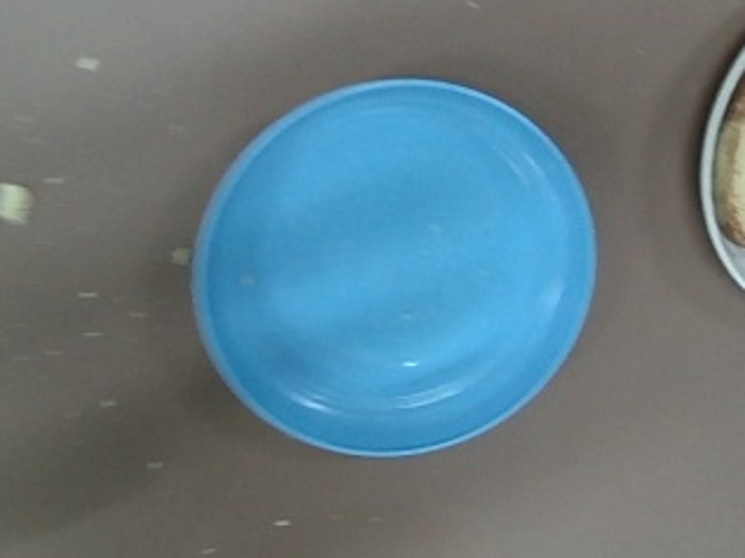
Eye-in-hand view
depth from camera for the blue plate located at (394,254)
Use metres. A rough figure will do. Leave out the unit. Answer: 0.46
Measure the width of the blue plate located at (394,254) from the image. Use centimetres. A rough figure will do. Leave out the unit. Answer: 20
